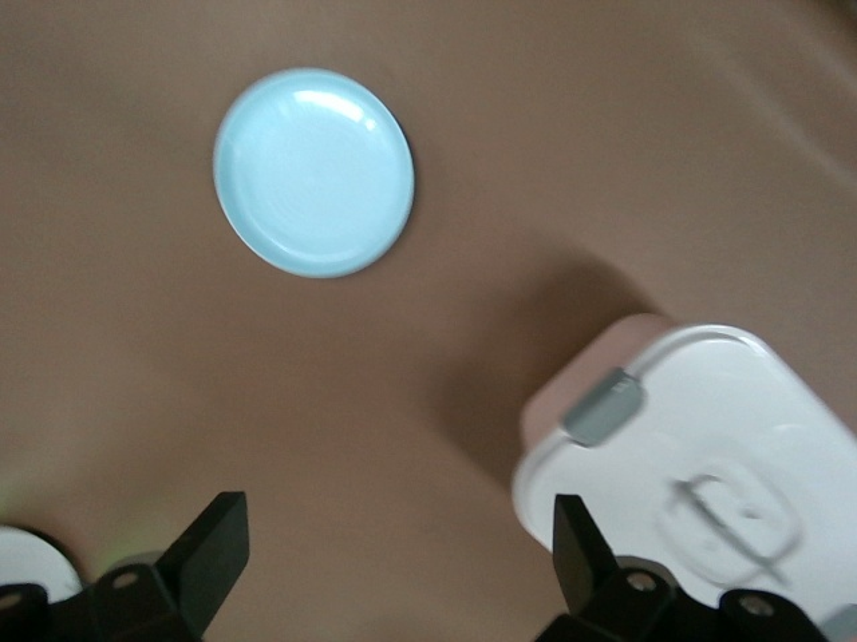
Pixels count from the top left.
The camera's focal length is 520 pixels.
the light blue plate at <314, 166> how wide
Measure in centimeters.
18.7cm.

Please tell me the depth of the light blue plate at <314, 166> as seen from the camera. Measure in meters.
0.494m.

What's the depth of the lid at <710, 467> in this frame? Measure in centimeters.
41.3cm.

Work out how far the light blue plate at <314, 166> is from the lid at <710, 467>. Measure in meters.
0.436m.

